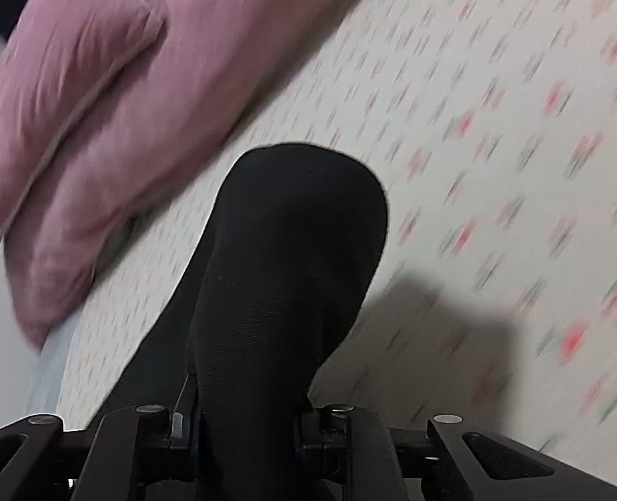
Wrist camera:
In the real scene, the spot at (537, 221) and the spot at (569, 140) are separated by 0.046 m, point to point.
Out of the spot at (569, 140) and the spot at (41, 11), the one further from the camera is the spot at (41, 11).
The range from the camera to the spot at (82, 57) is 0.583 m.
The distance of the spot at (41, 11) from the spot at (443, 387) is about 0.775 m.
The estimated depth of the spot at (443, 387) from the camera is 0.208 m.
